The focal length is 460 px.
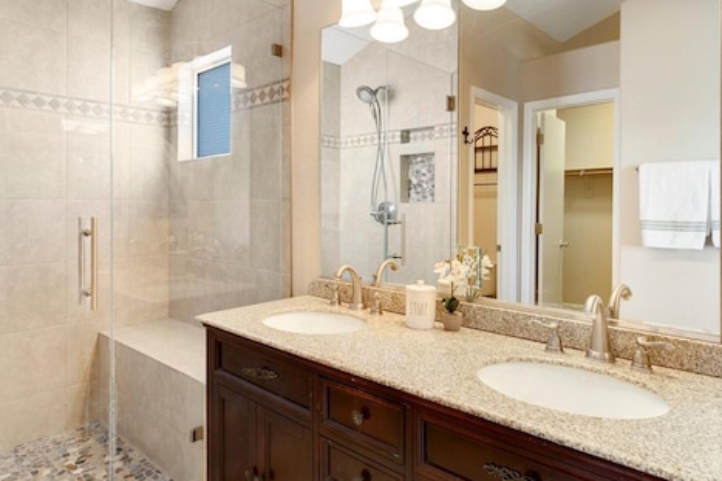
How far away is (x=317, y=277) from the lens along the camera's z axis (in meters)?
2.16

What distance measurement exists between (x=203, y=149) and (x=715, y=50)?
2.12 meters

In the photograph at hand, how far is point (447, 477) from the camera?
106 centimetres

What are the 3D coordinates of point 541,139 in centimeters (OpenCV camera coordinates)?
(58, -33, 150)

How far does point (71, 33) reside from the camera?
2.20 m

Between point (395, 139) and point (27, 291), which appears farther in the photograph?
point (27, 291)

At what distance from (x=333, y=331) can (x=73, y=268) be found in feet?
4.87

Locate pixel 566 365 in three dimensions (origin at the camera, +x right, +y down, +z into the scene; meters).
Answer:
(0.53, 0.32, 1.25)

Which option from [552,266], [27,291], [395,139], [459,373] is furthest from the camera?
[27,291]

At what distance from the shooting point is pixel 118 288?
2292 mm

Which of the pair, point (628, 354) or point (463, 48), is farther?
point (463, 48)

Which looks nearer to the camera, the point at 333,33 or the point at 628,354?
the point at 628,354

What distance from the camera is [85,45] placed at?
2234mm

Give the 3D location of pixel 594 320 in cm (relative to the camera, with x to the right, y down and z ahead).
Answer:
(62, 21, 129)

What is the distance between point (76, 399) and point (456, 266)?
208cm

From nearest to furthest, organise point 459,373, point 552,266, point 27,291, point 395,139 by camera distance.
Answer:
point 459,373 < point 552,266 < point 395,139 < point 27,291

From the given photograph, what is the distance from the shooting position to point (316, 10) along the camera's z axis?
2.08 m

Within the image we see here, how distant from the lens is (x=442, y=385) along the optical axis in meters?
1.09

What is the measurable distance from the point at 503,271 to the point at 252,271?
1.30m

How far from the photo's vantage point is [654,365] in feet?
4.13

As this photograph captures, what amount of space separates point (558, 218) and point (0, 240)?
247cm

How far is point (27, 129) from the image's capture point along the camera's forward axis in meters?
2.17

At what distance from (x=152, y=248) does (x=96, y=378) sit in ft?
2.28
